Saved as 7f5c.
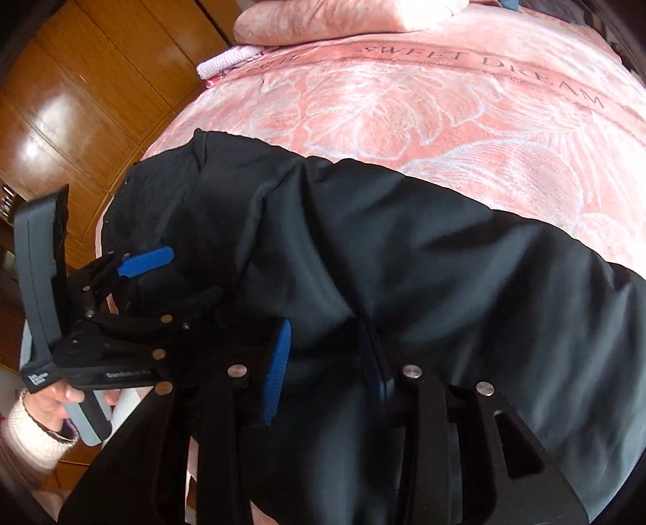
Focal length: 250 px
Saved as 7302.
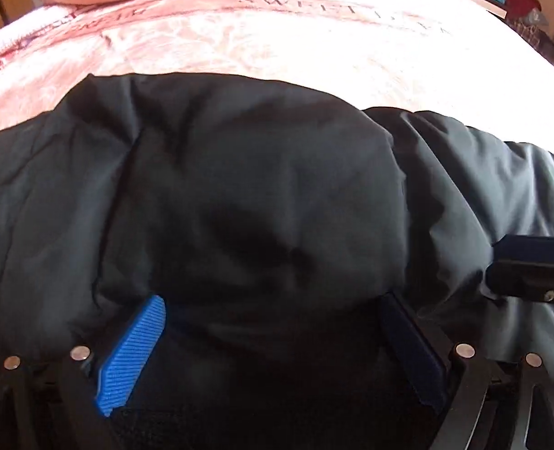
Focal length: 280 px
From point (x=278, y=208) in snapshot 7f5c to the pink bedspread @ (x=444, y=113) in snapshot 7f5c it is 18.0 cm.
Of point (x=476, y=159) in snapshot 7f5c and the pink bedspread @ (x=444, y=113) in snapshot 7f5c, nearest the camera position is point (x=476, y=159) in snapshot 7f5c.
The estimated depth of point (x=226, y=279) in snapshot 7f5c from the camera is 15.1 cm.
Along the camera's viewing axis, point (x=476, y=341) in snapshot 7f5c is 9.6 cm out.
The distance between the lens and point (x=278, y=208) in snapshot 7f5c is 13.6 cm.
